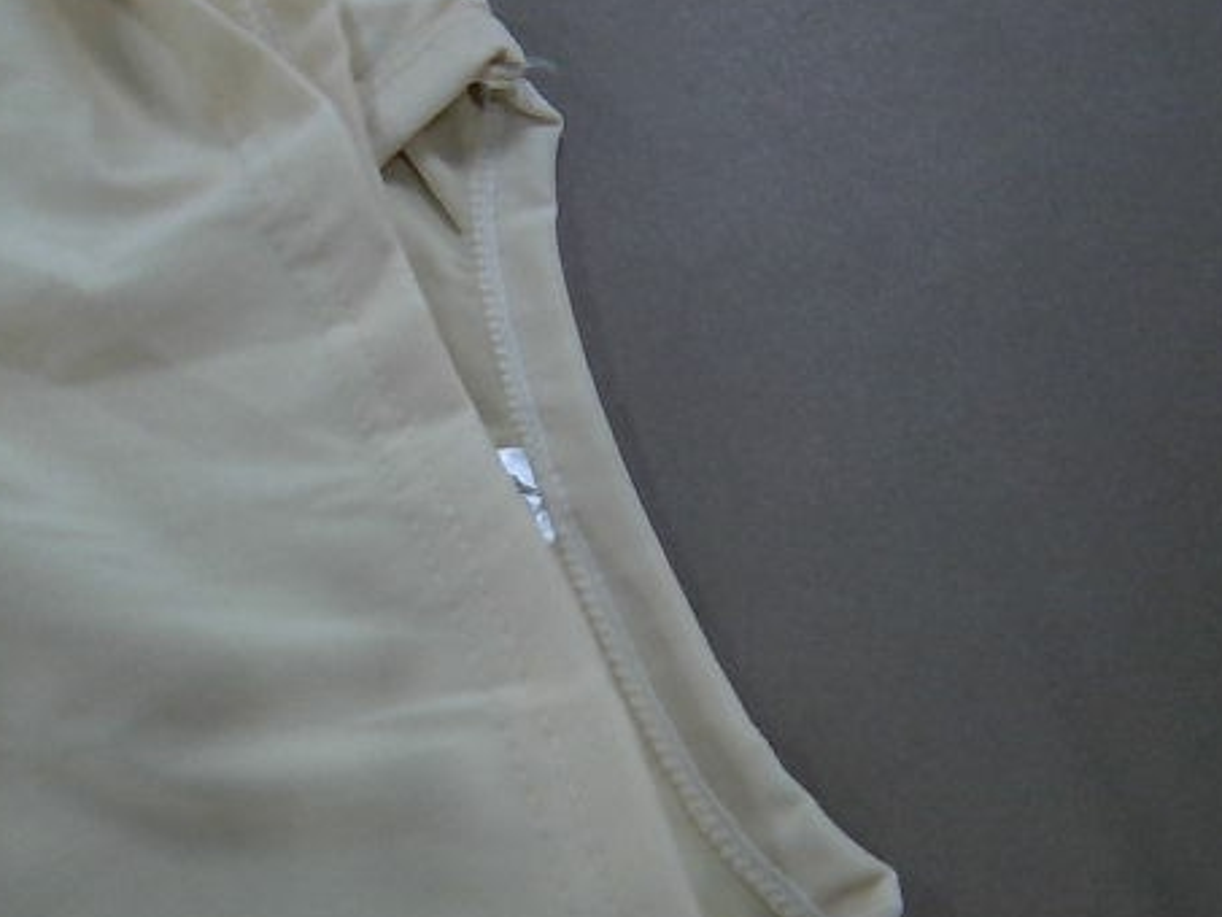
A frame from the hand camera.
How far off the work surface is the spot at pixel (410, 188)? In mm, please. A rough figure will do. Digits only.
0
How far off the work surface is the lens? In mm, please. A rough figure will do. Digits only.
201
